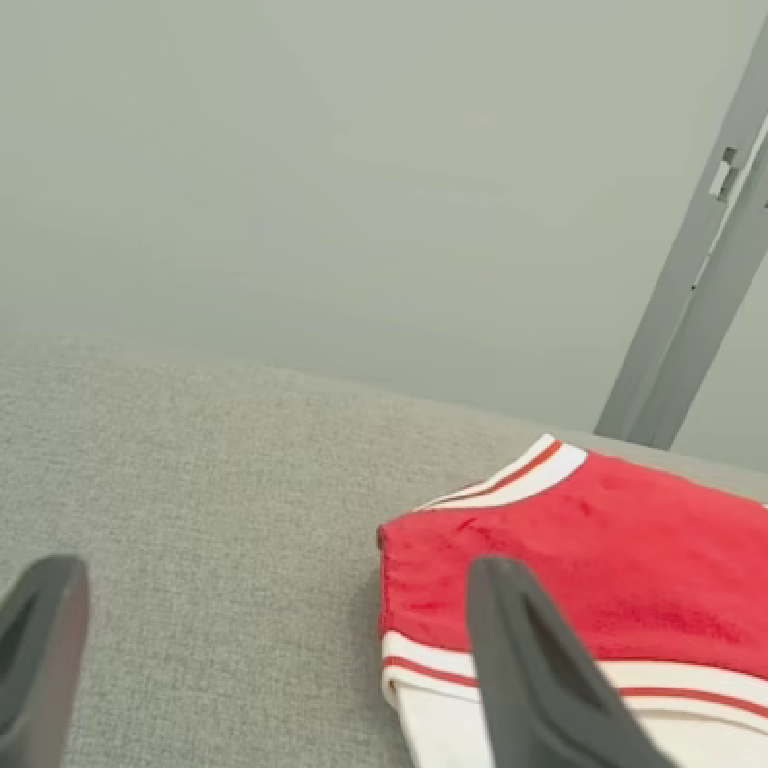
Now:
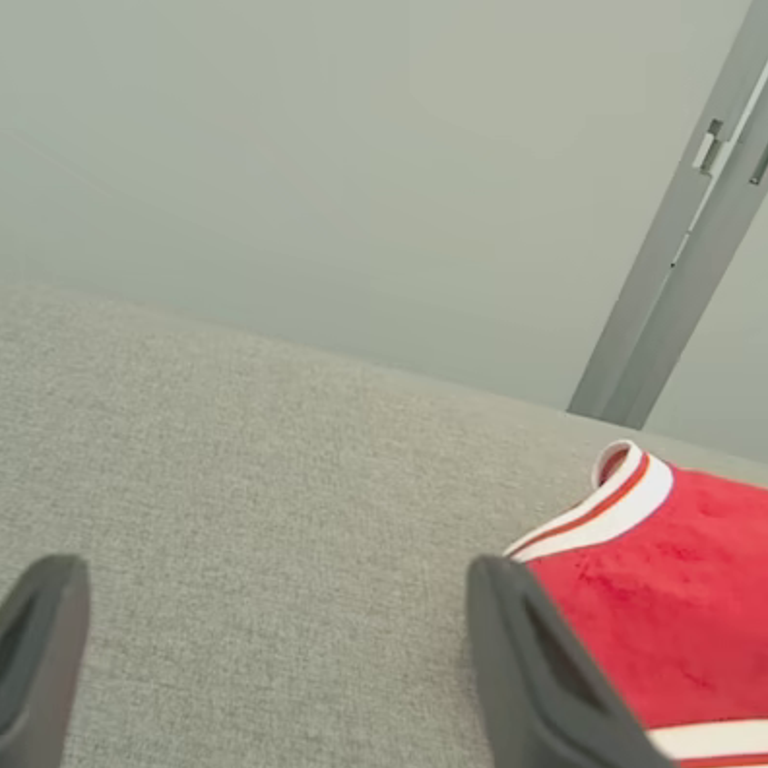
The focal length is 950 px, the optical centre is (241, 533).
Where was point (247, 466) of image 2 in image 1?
[288, 492]
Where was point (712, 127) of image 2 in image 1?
[726, 155]
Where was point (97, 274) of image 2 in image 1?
[134, 315]
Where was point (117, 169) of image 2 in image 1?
[150, 215]
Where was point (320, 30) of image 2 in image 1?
[342, 76]
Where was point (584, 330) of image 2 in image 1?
[609, 354]
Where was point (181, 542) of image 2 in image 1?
[230, 564]
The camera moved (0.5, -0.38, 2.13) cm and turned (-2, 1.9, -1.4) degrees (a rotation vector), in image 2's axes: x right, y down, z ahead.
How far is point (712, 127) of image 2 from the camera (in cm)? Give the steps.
Match in image 1: (726, 155)
Lens distortion: small
Without the rotation = (726, 155) rotated by (2, -1.9, 1.4) degrees = (703, 134)
Parallax in x = 703 - 712 = -9 px, too small to triangulate
Depth ≈ 70.3 cm
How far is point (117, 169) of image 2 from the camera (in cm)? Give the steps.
Match in image 1: (150, 215)
Lens distortion: small
Without the rotation = (150, 215) rotated by (2, -1.9, 1.4) degrees = (125, 174)
Parallax in x = 125 - 117 = 8 px, too small to triangulate
Depth ≈ 73.7 cm
